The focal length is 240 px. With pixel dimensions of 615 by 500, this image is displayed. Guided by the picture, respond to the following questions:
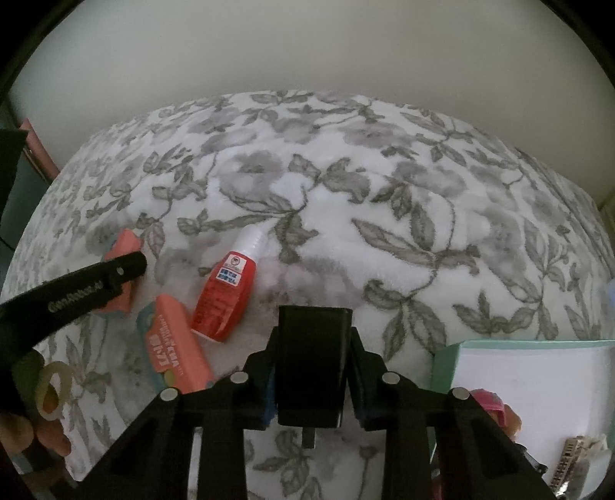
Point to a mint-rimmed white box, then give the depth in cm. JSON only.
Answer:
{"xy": [444, 362], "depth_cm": 9.9}

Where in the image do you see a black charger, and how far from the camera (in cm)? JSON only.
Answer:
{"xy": [311, 365], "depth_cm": 8.8}

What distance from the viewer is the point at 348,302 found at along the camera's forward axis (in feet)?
0.441

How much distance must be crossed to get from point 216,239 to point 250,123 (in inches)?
6.50

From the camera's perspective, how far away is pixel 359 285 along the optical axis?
138 millimetres

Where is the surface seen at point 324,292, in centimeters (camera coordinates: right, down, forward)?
(0.7, 1.2, 13.8)

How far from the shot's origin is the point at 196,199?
17.8 cm

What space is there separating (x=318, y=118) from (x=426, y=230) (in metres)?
0.174

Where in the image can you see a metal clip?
(573, 458)

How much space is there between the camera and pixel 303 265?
0.478ft

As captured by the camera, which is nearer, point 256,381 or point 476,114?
point 256,381

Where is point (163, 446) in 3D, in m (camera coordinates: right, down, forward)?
(-0.040, 0.048, 0.041)

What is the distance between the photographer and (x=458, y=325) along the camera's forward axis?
0.122m

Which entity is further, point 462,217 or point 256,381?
point 462,217

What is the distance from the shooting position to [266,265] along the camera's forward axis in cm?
14.8

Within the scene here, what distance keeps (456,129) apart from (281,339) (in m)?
0.302

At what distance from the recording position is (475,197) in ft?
0.534

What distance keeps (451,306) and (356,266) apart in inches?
2.60

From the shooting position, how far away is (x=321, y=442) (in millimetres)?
102

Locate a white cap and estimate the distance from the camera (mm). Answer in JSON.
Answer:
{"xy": [250, 241], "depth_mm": 143}

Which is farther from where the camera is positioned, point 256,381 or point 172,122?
point 172,122
